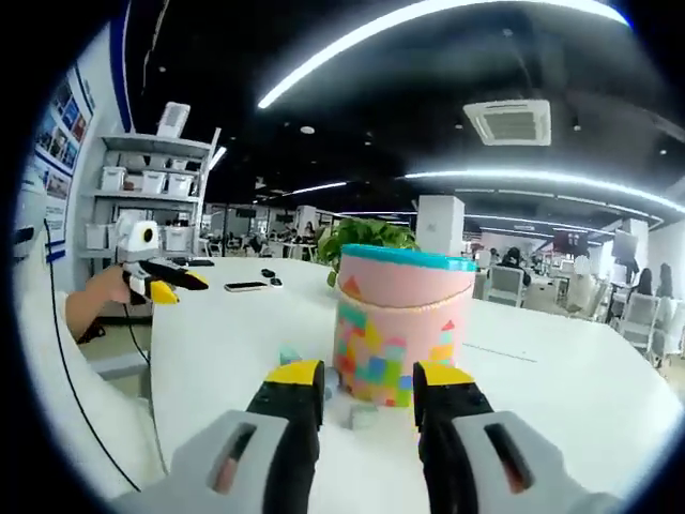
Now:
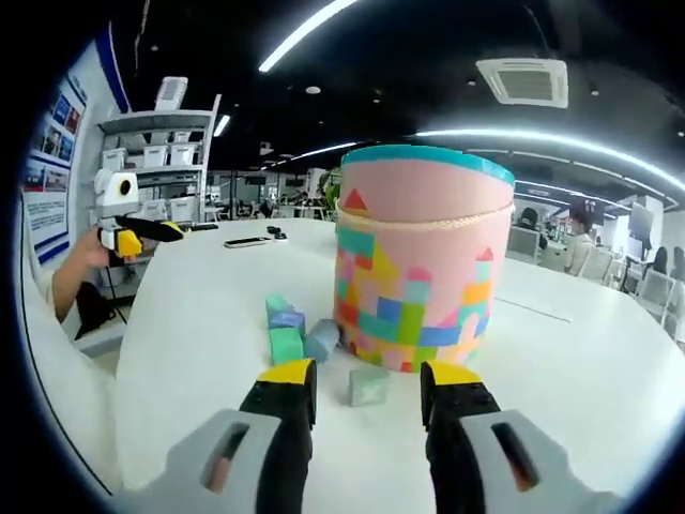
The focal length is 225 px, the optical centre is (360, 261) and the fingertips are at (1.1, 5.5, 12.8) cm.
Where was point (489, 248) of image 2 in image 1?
[451, 321]
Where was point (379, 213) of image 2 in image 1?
[370, 298]
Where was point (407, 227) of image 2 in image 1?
[390, 310]
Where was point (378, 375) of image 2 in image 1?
[369, 409]
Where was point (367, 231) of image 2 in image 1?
[361, 310]
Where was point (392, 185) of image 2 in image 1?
[379, 280]
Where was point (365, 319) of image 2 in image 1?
[360, 370]
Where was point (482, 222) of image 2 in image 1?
[445, 304]
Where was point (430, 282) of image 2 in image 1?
[405, 347]
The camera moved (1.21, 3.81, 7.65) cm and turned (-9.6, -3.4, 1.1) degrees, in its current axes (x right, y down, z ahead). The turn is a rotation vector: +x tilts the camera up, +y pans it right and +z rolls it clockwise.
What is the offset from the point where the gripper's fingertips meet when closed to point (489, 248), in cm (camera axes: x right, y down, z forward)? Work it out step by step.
Match in image 1: (451, 321)
Lens distortion: too large to triangulate
Estimated depth ≈ 16.9 cm
Right of the camera ≈ 11.0 cm
Down from the camera ≈ -1.1 cm
Offset = (right, down, depth) - fingertips = (11.0, -1.1, 16.9) - (1.1, 5.5, 12.8) = (9.9, -6.6, 4.1) cm
Would closing now pinch that exact spot? no
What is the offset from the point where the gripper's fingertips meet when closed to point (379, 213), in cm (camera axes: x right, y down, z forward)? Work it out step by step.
Match in image 1: (370, 298)
Lens distortion: small
Without the rotation = (370, 298) rotated by (9.6, 3.4, -1.1) degrees = (384, 260)
Parallax in y = 260 - 213 = 47 px
Pixels from centre = 260 - 261 = -1 px
Depth = (focal length × move down - pixels from centre × move ahead) / parallax = (225 × 3.81 - (-1) × 7.65) / 47 = (857.25 - (-7.65)) / 47 = 864.9 / 47 = 18.4 cm
Right of the camera = (x - centre x) × depth / focal length = (379 - 360) × 18.4 / 225 = 1.6 cm
Down from the camera = (y - centre y) × depth / focal length = (213 - 261) × 18.4 / 225 = -3.9 cm
Offset = (right, down, depth) - fingertips = (1.6, -3.9, 18.4) - (1.1, 5.5, 12.8) = (0.5, -9.4, 5.6) cm
Would closing now pinch that exact spot? no
